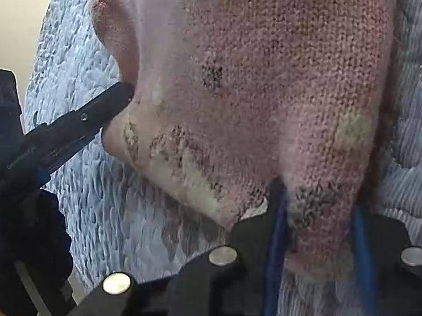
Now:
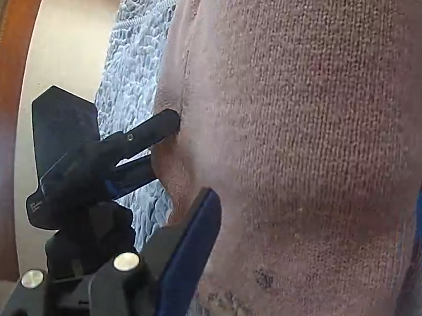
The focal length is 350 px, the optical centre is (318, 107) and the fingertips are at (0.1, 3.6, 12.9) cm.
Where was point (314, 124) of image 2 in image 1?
out of view
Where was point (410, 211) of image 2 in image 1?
out of view
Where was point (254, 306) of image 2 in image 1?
[206, 134]
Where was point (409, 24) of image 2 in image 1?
out of view
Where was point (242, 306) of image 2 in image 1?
[190, 143]
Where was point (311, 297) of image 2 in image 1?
[273, 81]
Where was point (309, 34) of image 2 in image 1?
out of view
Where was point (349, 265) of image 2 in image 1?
[319, 23]
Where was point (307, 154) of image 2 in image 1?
out of view
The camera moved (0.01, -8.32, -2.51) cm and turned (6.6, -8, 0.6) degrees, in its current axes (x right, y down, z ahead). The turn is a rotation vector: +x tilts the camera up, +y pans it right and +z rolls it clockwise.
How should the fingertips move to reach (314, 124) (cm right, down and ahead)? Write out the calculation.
In image 1: out of view, so can't triangulate
Depth ≈ 14.0 cm
Right of the camera = (x - centre x) × depth / focal length = (314 - 318) × 14.0 / 350 = -0.2 cm
Down from the camera = (y - centre y) × depth / focal length = (124 - 107) × 14.0 / 350 = 0.7 cm
Offset = (right, down, depth) - fingertips = (-0.2, 0.7, 14.0) - (0.1, 3.6, 12.9) = (-0.3, -2.9, 1.1) cm
Is that point where the fingertips would close? no
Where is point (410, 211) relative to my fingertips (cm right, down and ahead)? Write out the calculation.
In image 1: out of view, so can't triangulate
Depth ≈ 14.9 cm
Right of the camera ≈ 4.2 cm
Down from the camera ≈ 4.7 cm
Offset = (right, down, depth) - fingertips = (4.2, 4.7, 14.9) - (0.1, 3.6, 12.9) = (4.1, 1.1, 2.0) cm
Is that point where the fingertips would close? no
